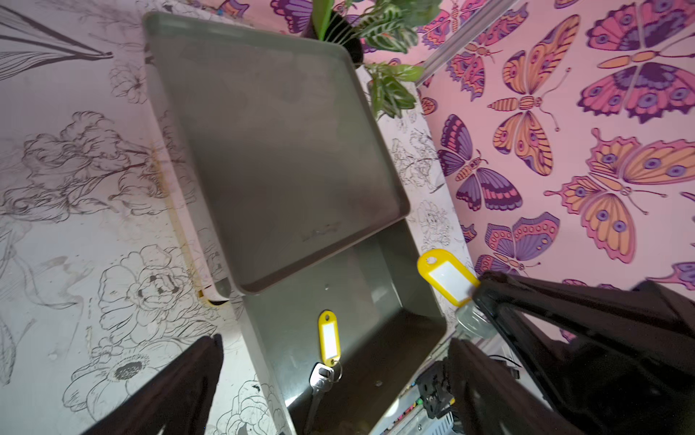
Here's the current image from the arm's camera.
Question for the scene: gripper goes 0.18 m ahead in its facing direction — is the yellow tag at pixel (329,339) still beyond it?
no
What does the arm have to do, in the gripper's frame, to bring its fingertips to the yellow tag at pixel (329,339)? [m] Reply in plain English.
It's 0.007 m to the left, 0.127 m down and 0.101 m forward in the gripper's frame.
